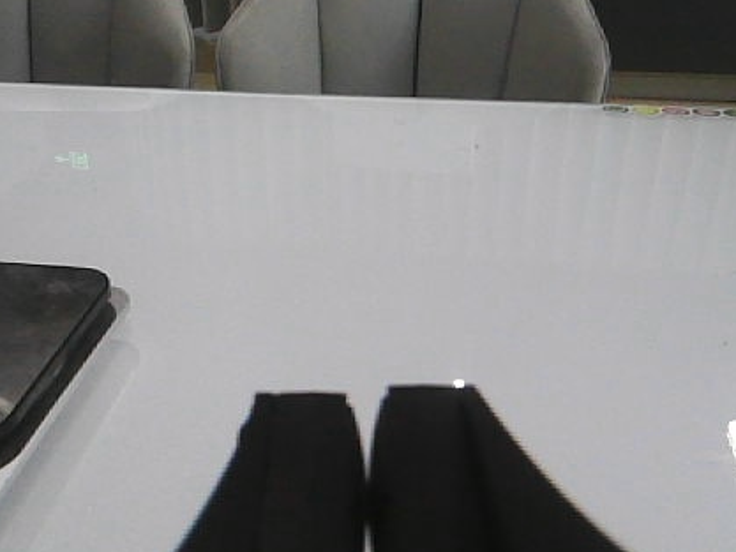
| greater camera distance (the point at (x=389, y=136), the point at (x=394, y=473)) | the point at (x=389, y=136) |
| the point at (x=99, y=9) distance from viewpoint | 110.3 cm |
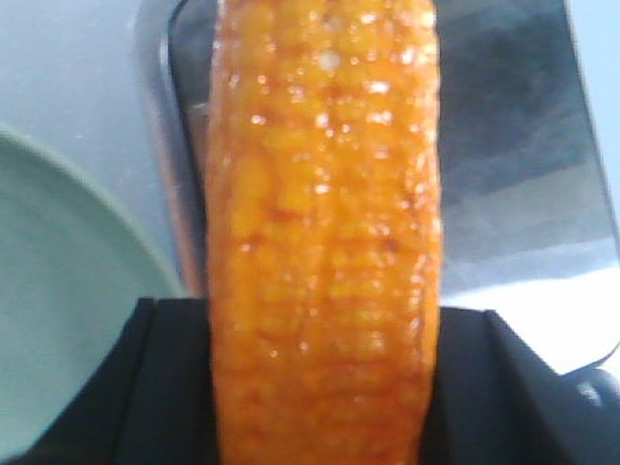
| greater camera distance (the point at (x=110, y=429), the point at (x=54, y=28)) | the point at (x=54, y=28) |
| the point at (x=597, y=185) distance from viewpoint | 22.8 cm |
